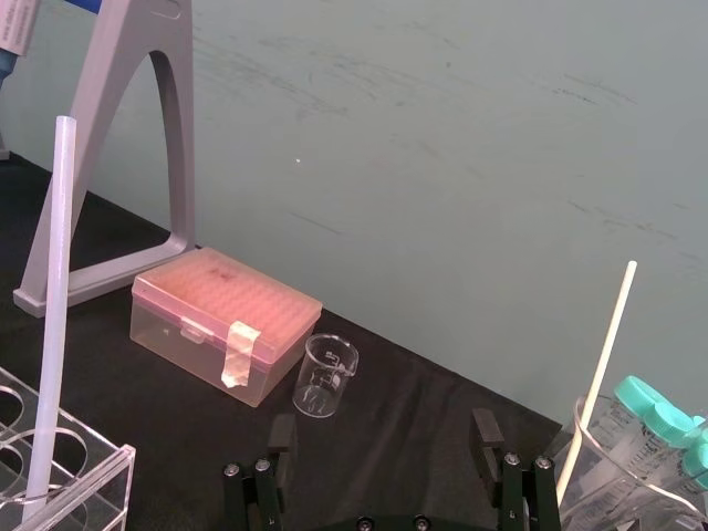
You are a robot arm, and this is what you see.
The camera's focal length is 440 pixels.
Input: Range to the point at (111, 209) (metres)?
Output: 0.486
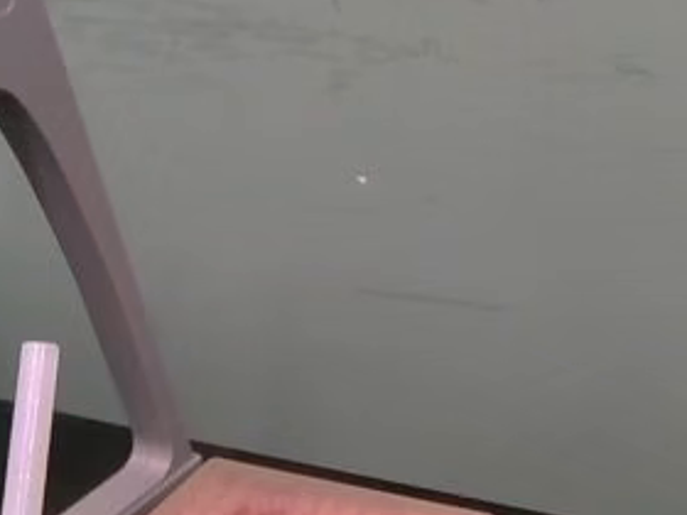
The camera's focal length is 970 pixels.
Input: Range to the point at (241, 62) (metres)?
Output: 0.720
